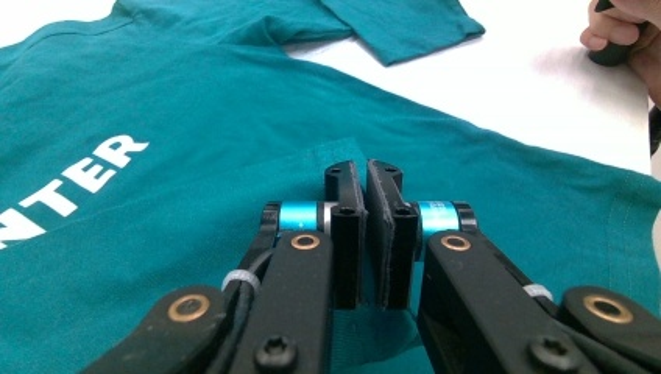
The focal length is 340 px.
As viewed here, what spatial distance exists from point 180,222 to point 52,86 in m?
0.146

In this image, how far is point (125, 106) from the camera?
8.37 inches

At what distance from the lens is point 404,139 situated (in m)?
0.203

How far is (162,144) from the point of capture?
0.640ft

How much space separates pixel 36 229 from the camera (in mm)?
159

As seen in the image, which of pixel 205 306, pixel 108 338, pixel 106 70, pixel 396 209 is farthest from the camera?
pixel 106 70

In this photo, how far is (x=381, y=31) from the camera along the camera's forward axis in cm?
27.6

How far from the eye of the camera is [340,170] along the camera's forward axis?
129 mm

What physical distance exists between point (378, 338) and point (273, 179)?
0.095 meters

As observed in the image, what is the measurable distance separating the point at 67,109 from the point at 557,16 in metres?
0.387

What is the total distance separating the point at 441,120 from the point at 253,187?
12.1cm

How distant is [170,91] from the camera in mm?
222

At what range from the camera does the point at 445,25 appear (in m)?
0.284

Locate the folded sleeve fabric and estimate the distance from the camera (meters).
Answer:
[339, 153], 0.190 meters

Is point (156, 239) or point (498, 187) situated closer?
point (156, 239)

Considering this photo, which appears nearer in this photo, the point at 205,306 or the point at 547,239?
the point at 205,306

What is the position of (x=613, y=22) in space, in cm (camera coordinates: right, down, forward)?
(19.2, -11.2, 22.8)

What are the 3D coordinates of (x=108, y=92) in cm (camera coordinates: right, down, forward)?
(-14.5, -6.2, 21.9)
